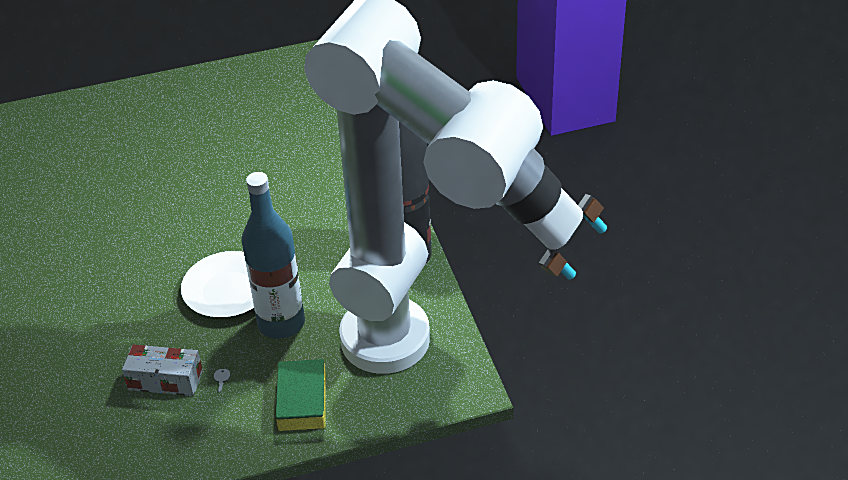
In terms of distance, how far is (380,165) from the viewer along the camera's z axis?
166.7cm

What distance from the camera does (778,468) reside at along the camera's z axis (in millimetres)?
2575

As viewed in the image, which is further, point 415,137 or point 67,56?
point 67,56

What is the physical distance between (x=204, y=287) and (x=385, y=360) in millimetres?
357

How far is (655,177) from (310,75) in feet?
5.944

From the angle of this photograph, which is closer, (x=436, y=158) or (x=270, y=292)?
(x=436, y=158)

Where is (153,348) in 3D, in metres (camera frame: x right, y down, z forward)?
(-0.409, 0.164, 1.910)

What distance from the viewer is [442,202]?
318.7 cm

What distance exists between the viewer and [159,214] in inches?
86.50

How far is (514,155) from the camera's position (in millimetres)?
1465

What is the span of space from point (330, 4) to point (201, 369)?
6.962 feet

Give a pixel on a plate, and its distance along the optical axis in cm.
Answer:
(218, 285), 206.3 cm

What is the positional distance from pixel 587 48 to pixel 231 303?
148.4cm

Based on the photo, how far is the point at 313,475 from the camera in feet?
8.544

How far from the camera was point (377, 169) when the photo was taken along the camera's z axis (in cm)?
167.0

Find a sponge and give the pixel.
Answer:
[301, 395]

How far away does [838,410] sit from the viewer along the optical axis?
2.675m

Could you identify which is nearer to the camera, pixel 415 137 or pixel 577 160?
pixel 415 137

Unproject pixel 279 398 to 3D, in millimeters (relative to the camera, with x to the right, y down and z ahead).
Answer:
(-212, 233, 1851)
